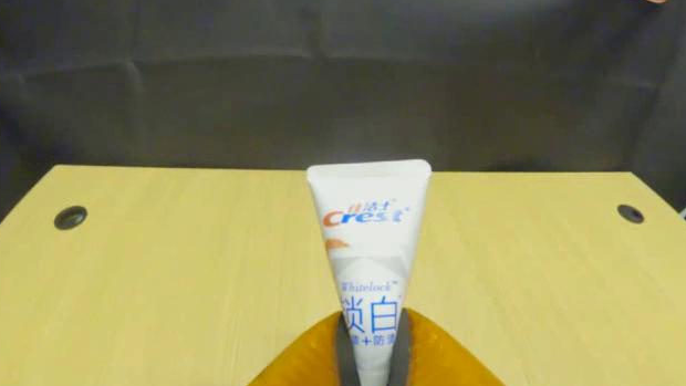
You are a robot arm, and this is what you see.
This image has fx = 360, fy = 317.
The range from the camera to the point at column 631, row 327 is 0.283 metres.
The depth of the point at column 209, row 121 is 0.568 metres.
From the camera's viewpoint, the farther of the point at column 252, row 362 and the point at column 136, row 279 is the point at column 136, row 279.
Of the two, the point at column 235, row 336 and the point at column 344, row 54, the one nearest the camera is the point at column 235, row 336.
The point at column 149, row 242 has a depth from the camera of 0.420 metres.
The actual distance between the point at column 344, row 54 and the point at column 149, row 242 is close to 0.429 metres.
